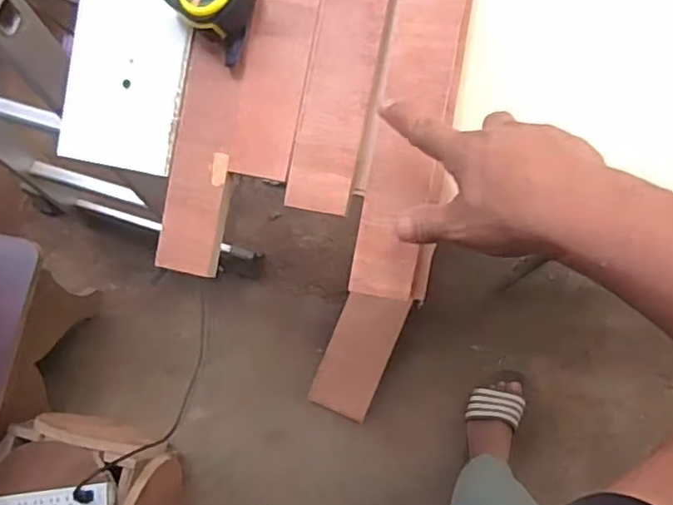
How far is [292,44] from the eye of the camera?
548 millimetres

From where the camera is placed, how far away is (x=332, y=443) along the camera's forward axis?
135.7cm

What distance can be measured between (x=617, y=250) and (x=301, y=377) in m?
1.101

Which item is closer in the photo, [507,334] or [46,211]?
[507,334]

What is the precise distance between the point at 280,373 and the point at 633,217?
3.664ft

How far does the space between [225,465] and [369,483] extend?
0.328 metres

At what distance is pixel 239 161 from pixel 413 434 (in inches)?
37.84

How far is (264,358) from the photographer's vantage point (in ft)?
4.473

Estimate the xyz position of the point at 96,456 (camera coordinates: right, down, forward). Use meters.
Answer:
(-0.463, 0.396, 1.168)

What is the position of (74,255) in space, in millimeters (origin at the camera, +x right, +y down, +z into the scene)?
(-651, 14, 1555)

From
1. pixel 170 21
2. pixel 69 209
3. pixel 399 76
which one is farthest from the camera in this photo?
pixel 69 209

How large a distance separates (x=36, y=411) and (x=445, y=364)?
0.898 m

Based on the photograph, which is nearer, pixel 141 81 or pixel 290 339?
pixel 141 81

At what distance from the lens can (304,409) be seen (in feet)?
4.464

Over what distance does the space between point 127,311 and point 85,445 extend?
39.1 centimetres

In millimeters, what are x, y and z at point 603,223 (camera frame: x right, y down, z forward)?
(136, -14, 321)

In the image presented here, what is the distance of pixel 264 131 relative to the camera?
1.797ft

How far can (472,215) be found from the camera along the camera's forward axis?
379 millimetres

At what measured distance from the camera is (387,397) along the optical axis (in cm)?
136.1

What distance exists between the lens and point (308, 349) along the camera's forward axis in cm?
134.3

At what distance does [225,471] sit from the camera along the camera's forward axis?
4.493 feet

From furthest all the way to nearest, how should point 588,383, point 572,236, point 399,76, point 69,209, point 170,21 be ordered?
point 69,209, point 588,383, point 170,21, point 399,76, point 572,236

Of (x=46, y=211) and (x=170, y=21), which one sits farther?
(x=46, y=211)
